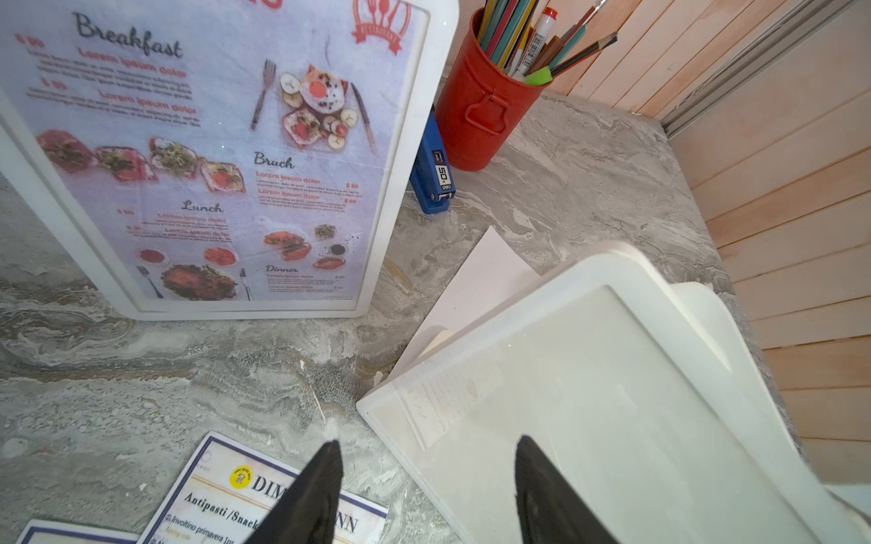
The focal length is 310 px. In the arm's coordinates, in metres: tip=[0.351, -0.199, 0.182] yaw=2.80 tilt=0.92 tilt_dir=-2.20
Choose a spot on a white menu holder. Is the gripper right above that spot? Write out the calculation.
White menu holder: pixel (594, 367)
Where the gripper would land: (353, 430)
Offset right in the picture ≈ 0.062 m
Offset up in the picture ≈ 0.024 m
Picture right, in the arm's axes = (cos(yaw), sin(yaw)) = (cos(2.80), sin(2.80)) = (-0.942, 0.335)
Picture up, in the arm's axes = (-sin(yaw), cos(yaw)) = (-0.335, -0.942)
Move = offset right × picture right + offset up × picture up = 0.062 × (-0.942, 0.335) + 0.024 × (-0.335, -0.942) = (-0.066, -0.002) m
Target = tip + move = (0.351, -0.199) + (-0.066, -0.002) = (0.285, -0.201) m
Distance to move = √((-0.066)² + (-0.002)²) = 0.066 m
Lined up (within 0.02 m)? 0.066 ≥ 0.02, so no
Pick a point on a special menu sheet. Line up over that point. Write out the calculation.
Special menu sheet: pixel (213, 119)
Where the gripper would land: (353, 430)
Offset right in the picture ≈ -0.086 m
Offset up in the picture ≈ 0.112 m
Picture right, in the arm's axes = (cos(yaw), sin(yaw)) = (cos(2.80), sin(2.80)) = (-0.942, 0.335)
Picture up, in the arm's axes = (-sin(yaw), cos(yaw)) = (-0.335, -0.942)
Move = offset right × picture right + offset up × picture up = -0.086 × (-0.942, 0.335) + 0.112 × (-0.335, -0.942) = (0.043, -0.134) m
Target = tip + move = (0.351, -0.199) + (0.043, -0.134) = (0.394, -0.333) m
Distance to move = √(0.043² + (-0.134)²) = 0.141 m
Lined up to begin with (within 0.02 m)? 0.141 ≥ 0.02, so no
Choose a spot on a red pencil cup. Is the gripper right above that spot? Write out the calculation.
Red pencil cup: pixel (482, 106)
Where the gripper would land: (353, 430)
Offset right in the picture ≈ 0.085 m
Offset up in the picture ≈ 0.265 m
Picture right, in the arm's axes = (cos(yaw), sin(yaw)) = (cos(2.80), sin(2.80)) = (-0.942, 0.335)
Picture up, in the arm's axes = (-sin(yaw), cos(yaw)) = (-0.335, -0.942)
Move = offset right × picture right + offset up × picture up = 0.085 × (-0.942, 0.335) + 0.265 × (-0.335, -0.942) = (-0.169, -0.221) m
Target = tip + move = (0.351, -0.199) + (-0.169, -0.221) = (0.182, -0.420) m
Distance to move = √((-0.169)² + (-0.221)²) = 0.278 m
Lined up (within 0.02 m)? 0.278 ≥ 0.02, so no
